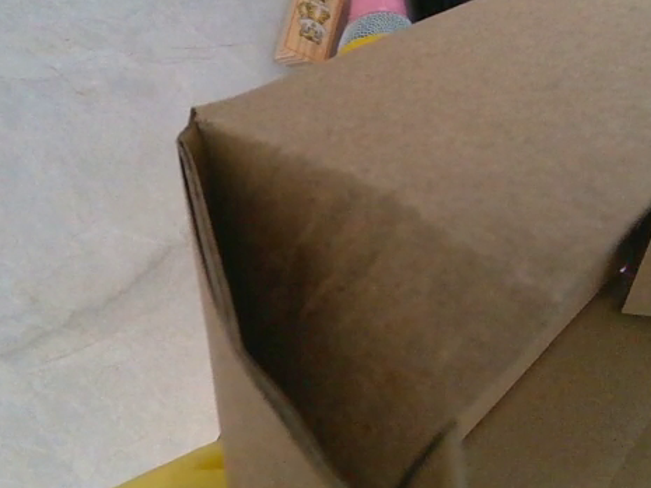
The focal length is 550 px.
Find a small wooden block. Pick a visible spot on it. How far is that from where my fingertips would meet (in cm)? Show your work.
Where the fingertips would meet: at (276, 466), depth ≈ 9.3 cm
Small wooden block: at (312, 23), depth ≈ 32.7 cm
Ahead = object depth - fingertip depth = 32.7 - 9.3 = 23.4 cm
Right of the fingertips ≈ 2.4 cm
Down from the fingertips ≈ -17.6 cm
Total distance = sqrt(ahead^2 + right^2 + down^2) = sqrt(23.4^2 + 2.4^2 + (-17.6)^2) = 29.4 cm
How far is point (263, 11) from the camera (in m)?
0.332
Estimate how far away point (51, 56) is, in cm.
28.8
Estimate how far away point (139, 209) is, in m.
0.297
